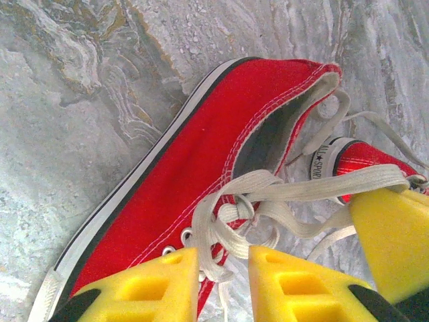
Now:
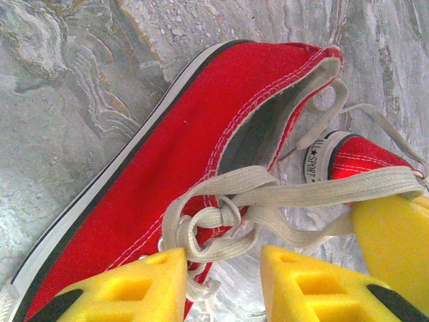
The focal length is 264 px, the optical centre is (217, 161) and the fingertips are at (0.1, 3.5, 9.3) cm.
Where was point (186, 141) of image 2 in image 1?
[205, 147]
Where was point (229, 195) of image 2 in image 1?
[244, 193]
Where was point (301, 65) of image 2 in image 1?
[305, 79]
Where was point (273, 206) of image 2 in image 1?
[281, 201]
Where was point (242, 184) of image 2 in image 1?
[255, 185]
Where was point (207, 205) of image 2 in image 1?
[225, 202]
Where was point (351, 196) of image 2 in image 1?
[347, 190]
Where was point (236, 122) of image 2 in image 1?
[248, 129]
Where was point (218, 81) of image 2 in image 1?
[231, 94]
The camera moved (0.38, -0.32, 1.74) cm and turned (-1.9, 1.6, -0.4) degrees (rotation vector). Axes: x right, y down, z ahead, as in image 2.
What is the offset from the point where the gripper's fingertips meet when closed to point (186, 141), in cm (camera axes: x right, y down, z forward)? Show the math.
Match in image 1: (205, 147)
Lens distortion: small, but there's too little parallax to triangulate reliably
Depth by eye ≈ 12.2 cm
Right of the camera = (x - centre x) · depth / focal length = (186 - 217) · 12.2 / 264 = -1.4 cm
Down from the camera = (y - centre y) · depth / focal length = (141 - 161) · 12.2 / 264 = -0.9 cm
Offset = (right, down, depth) - fingertips = (-1.4, -0.9, 12.2) - (0.1, 3.5, 9.3) = (-1.5, -4.4, 2.9) cm
Would the fingertips close on that exact spot? no
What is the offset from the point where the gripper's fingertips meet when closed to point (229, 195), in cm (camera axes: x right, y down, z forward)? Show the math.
Match in image 1: (244, 193)
Lens distortion: small
Corrected for the turn = (244, 193) rotated by (1.9, -1.6, 0.4) degrees = (236, 184)
Shift in y = 184 - 195 = -11 px
Pixels from centre = 184 - 161 = 23 px
Depth = (focal length · move down - pixels from centre · move ahead) / shift = (264 · (-0.32) - 23 · 1.74) / (-11) = (-84.48 - 40.02) / (-11) = -124.5 / (-11) = 11.3 cm
Right of the camera = (x - centre x) · depth / focal length = (229 - 217) · 11.3 / 264 = 0.5 cm
Down from the camera = (y - centre y) · depth / focal length = (195 - 161) · 11.3 / 264 = 1.5 cm
Offset = (right, down, depth) - fingertips = (0.5, 1.5, 11.3) - (0.1, 3.5, 9.3) = (0.4, -2.0, 2.0) cm
Would the fingertips close on that exact spot? no
